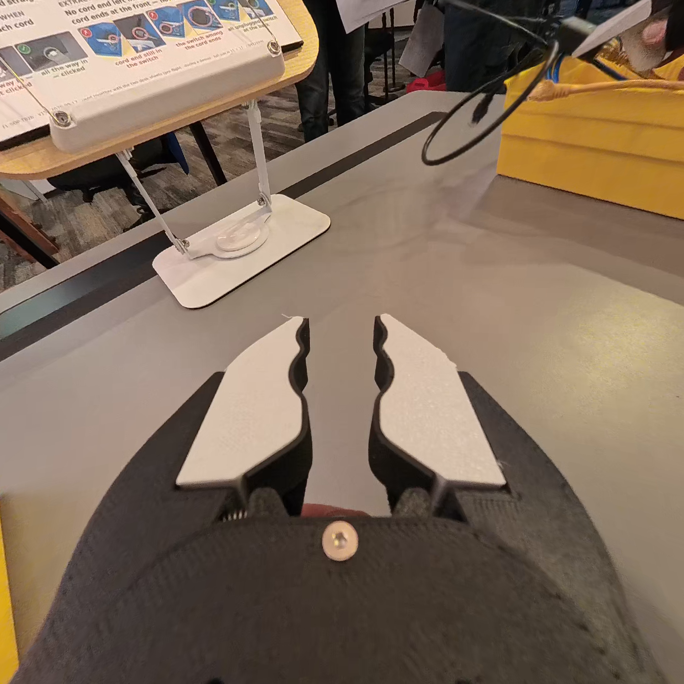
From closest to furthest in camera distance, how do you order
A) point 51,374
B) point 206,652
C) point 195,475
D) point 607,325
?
point 206,652, point 195,475, point 607,325, point 51,374

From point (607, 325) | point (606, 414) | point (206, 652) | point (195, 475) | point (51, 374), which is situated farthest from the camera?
point (51, 374)

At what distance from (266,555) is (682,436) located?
0.861 ft

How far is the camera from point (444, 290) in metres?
0.289

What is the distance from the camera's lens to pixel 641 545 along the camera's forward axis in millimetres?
153

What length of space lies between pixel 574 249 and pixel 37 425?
0.551 m

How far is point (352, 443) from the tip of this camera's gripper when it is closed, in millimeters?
110

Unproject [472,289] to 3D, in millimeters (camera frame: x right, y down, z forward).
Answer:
(129, -52, 284)

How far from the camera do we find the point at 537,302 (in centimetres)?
26.0

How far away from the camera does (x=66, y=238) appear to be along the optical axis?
2185mm

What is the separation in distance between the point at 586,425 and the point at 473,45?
115.2 cm

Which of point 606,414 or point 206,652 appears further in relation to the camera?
point 606,414

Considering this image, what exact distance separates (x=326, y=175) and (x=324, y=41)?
1249mm

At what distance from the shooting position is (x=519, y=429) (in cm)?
7.3

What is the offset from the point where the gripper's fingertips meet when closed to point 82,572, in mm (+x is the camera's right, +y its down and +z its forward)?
(-44, 50, -94)

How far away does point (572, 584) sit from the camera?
0.047 metres

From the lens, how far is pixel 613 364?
21.5 centimetres

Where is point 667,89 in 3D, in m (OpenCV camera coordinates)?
(0.282, -0.218, 0.248)

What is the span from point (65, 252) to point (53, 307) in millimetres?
2370

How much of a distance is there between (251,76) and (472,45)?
967mm

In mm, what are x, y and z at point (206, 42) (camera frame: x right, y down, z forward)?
(-124, -273, 262)

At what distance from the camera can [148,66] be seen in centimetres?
24.4

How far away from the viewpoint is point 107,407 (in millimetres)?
269

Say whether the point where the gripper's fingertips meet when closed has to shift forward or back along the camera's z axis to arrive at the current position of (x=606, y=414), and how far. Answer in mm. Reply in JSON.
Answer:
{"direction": "forward", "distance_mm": 52}

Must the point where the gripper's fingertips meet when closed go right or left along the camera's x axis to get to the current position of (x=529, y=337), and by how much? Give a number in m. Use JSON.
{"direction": "right", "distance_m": 0.157}

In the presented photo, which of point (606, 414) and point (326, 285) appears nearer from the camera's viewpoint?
point (606, 414)

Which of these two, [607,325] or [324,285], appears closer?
[607,325]
